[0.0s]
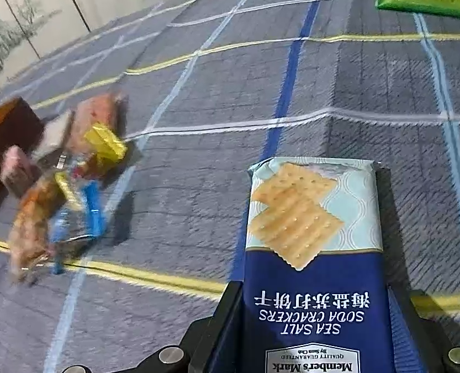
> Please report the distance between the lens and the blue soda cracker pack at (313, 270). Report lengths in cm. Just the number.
11.4
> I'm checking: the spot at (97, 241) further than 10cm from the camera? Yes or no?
yes
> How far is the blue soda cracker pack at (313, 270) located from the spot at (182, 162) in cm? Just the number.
12.6
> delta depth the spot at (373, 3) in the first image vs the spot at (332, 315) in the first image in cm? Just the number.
18.1
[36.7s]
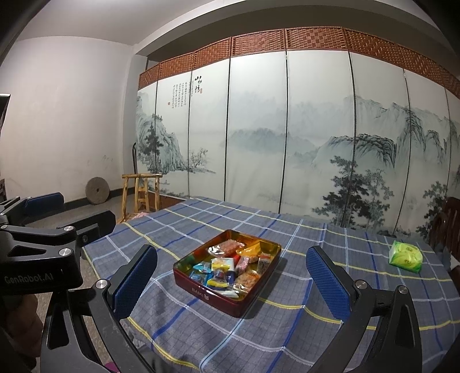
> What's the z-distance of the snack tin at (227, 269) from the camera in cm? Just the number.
37.9
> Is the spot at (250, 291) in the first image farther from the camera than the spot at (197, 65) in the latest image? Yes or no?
no
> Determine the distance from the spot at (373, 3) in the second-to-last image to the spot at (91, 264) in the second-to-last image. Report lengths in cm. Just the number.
33.2
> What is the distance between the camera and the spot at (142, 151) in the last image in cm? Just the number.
206.8
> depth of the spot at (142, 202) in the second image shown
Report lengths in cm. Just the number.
151.5
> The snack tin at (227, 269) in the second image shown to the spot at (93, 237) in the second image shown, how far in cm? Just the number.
33.7
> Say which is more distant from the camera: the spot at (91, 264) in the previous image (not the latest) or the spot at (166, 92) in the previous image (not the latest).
spot at (166, 92) in the previous image (not the latest)
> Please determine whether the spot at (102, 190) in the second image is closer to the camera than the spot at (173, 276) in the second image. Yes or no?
no
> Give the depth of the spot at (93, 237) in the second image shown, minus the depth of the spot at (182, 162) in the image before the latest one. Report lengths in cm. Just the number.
-13.0
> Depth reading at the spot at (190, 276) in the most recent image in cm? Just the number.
36.3
